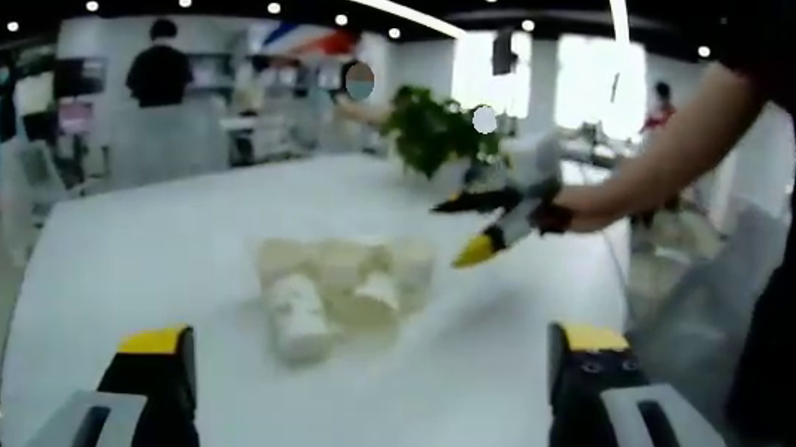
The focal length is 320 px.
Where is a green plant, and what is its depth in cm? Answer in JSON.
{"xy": [436, 133], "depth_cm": 79.0}
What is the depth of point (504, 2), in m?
3.987
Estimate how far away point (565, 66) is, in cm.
407.6
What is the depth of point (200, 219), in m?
0.651
